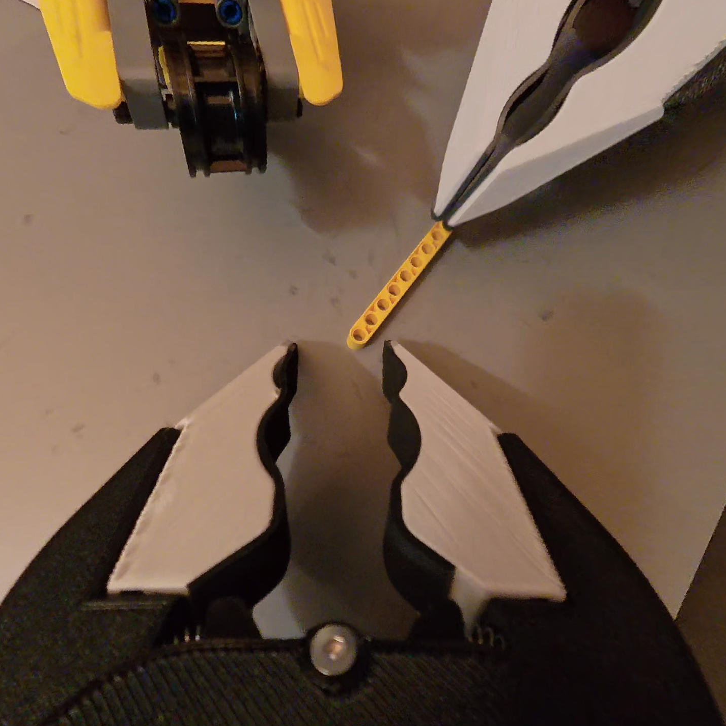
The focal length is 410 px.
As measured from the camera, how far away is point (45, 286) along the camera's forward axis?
14.5cm

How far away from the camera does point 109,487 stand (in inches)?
2.96

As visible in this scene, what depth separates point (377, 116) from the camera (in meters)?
0.20

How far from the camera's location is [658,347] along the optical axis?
0.19 meters

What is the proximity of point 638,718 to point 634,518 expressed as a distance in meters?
0.13

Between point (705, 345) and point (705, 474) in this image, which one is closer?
point (705, 474)

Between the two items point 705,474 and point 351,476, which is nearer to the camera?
point 351,476

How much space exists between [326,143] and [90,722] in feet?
0.66

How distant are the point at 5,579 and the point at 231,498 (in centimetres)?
10.3

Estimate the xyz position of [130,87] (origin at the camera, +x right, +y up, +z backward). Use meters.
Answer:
(-0.053, 0.061, -0.094)

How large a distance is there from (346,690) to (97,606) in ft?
0.12

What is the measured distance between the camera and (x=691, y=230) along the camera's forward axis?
0.21 meters

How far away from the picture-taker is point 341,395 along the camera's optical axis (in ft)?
0.51

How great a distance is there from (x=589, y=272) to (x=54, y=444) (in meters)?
0.22

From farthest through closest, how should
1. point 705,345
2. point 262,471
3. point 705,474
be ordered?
point 705,345
point 705,474
point 262,471

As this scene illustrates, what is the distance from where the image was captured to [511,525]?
0.238 feet

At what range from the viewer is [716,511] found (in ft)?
0.55

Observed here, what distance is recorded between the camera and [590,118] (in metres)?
0.13

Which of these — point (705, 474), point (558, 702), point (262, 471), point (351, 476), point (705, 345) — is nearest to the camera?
point (558, 702)

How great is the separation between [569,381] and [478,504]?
118 mm

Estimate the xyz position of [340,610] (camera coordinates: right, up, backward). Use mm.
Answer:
(-8, -84, -131)

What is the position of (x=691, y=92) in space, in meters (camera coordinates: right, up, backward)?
(0.090, 0.074, -0.125)
